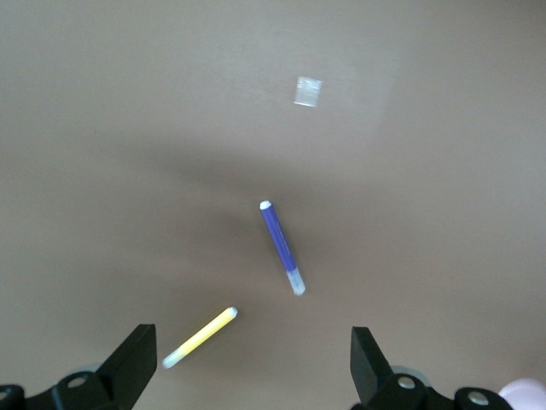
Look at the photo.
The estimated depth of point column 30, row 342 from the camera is 47cm.
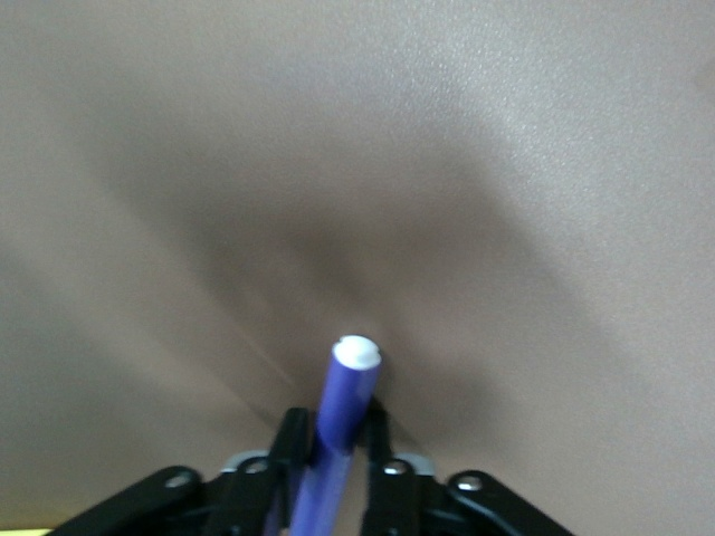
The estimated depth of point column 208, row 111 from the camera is 13cm.
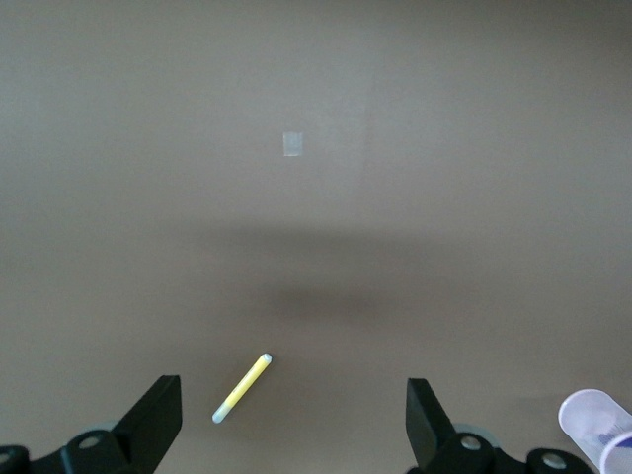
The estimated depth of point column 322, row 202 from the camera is 51cm.
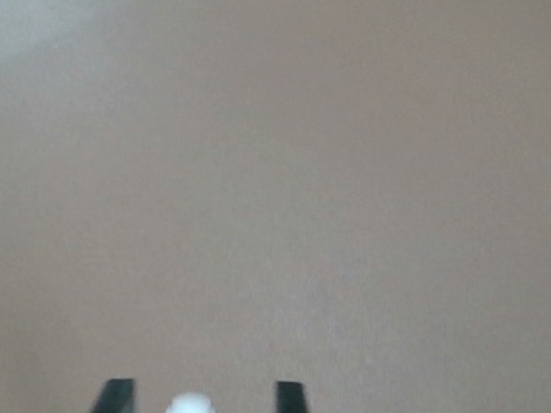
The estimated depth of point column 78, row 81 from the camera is 41cm.
